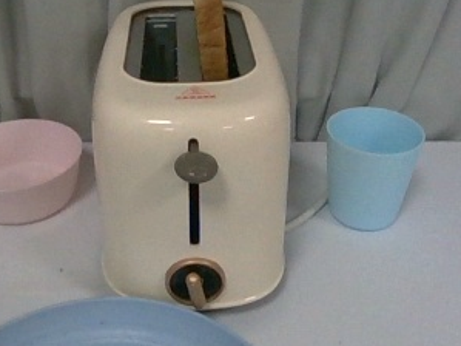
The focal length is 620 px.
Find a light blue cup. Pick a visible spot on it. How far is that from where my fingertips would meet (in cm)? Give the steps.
Where the fingertips would meet: at (213, 272), depth ≈ 10.0 cm
Light blue cup: at (355, 169), depth ≈ 47.5 cm
Forward = object depth − fingertip depth = 47.5 − 10.0 = 37.5 cm
Right of the fingertips ≈ 13.9 cm
Down from the fingertips ≈ 0.5 cm
Distance = √(forward² + right² + down²) = √(37.5² + 13.9² + 0.5²) = 40.0 cm
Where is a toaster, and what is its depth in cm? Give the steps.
Location: (190, 150)
Opposite edges: (94, 154), (289, 154)
Apparent span = 289 − 94 = 195 px
Physical span ≈ 11.9 cm
Depth = focal length × physical span / apparent span = 620 × 11.9 / 195 = 37.8 cm
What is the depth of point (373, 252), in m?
0.487
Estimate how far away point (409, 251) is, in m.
0.488
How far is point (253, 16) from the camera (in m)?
0.486
